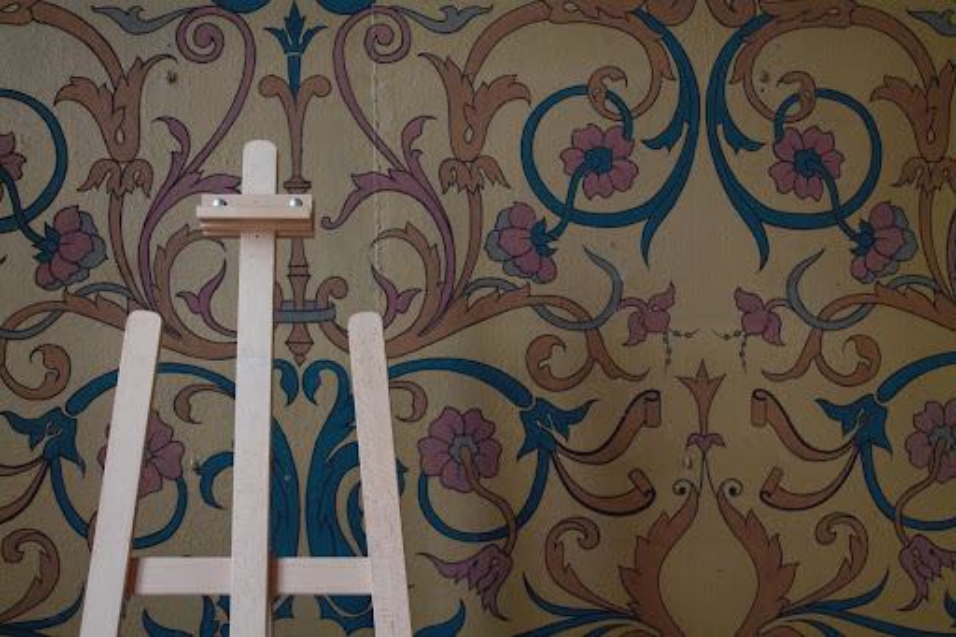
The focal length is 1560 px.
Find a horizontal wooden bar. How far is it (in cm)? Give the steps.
Pixel: (219, 576)
Opposite edges: (131, 576), (370, 576)
Size in the image = 370 − 131 = 239 px
True size ≈ 27.8 cm
Distance from the camera = focal length × true size ÷ size in the image = 1560 × 27.8 ÷ 239 = 181.5 cm
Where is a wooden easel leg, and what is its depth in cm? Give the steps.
Pixel: (122, 477)
Opposite edges: (99, 634), (144, 312)
Size in the image = √((144 − 99)² + (634 − 312)²) = 325 px
True size ≈ 37.8 cm
Distance from the camera = focal length × true size ÷ size in the image = 1560 × 37.8 ÷ 325 = 181.4 cm
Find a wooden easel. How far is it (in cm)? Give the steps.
Pixel: (249, 447)
Opposite edges: (241, 634), (267, 144)
Size in the image = √((267 − 241)² + (634 − 144)²) = 491 px
True size ≈ 57.4 cm
Distance from the camera = focal length × true size ÷ size in the image = 1560 × 57.4 ÷ 491 = 182.4 cm
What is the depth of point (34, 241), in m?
2.192
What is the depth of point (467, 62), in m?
2.267
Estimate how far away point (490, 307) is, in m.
2.220
